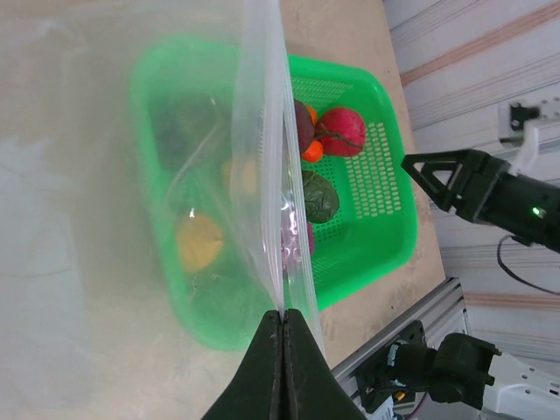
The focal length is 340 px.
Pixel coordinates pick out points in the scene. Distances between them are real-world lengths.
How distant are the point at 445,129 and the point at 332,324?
1.679ft

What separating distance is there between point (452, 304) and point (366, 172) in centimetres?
42.1

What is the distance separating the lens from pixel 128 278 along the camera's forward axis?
1.046 ft

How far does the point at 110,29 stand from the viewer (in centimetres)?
34.0

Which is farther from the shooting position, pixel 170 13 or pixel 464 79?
pixel 464 79

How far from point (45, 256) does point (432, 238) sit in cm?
68.5

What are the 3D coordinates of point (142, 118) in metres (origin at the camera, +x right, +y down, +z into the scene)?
(-0.100, -0.066, 0.253)

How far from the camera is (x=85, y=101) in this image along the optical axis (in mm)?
316

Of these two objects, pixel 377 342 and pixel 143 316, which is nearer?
pixel 143 316

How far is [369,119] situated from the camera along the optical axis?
500 mm

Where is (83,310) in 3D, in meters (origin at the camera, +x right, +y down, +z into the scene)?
(-0.167, 0.088, 0.292)

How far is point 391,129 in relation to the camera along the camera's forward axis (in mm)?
487

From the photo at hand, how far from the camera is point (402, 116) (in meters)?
0.71

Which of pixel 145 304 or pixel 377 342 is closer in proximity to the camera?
pixel 145 304

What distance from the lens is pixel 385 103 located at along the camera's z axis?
485mm

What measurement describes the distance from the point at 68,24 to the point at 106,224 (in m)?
0.19

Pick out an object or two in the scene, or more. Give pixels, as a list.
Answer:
- zipper (264,167)

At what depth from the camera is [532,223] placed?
0.31 m
